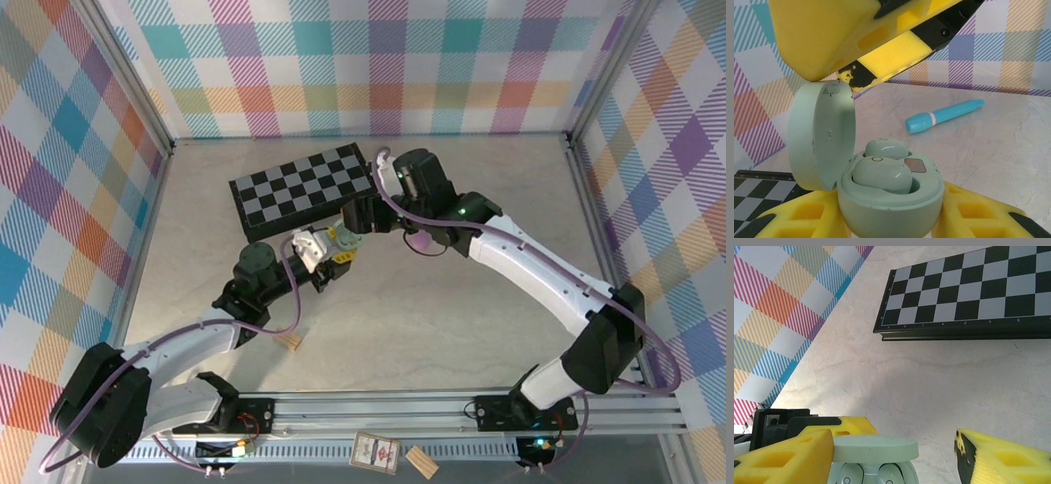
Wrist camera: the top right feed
- Compute the depth of the round lid seen at <820, 134> in camera coordinates.
- 0.057m
- Compute the depth of pixel <915, 69> in camera coordinates.
- 0.825m
- Compute the depth of the teal pen seen at <944, 115> in camera coordinates.
- 0.492m
